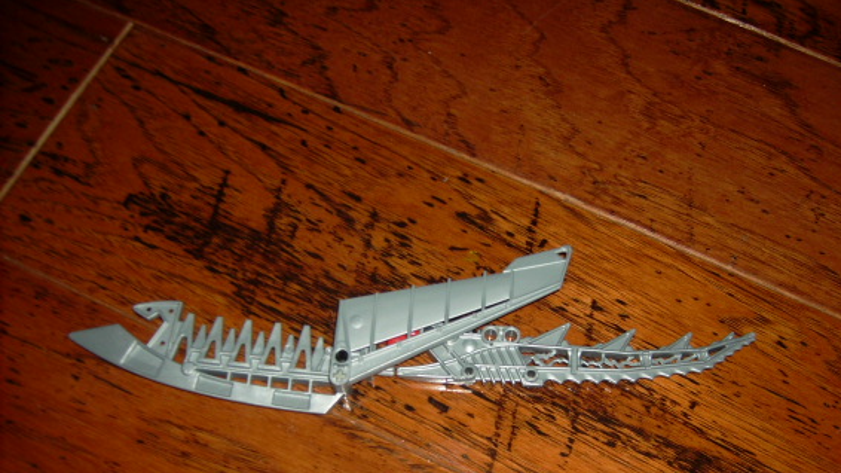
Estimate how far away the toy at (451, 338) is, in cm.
34.2
